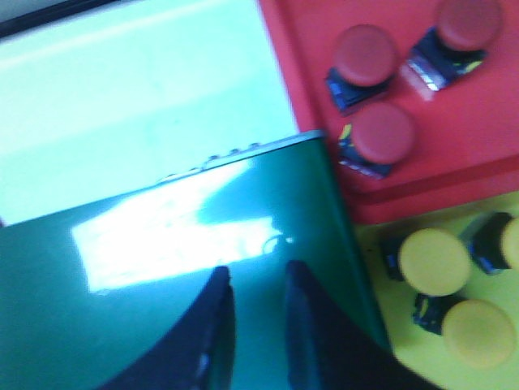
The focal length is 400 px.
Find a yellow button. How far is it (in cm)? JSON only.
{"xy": [433, 257], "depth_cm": 22.6}
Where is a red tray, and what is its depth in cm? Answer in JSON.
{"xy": [464, 160], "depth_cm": 30.1}
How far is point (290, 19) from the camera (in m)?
0.327
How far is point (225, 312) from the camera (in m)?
0.088
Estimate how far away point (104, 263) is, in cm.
25.6
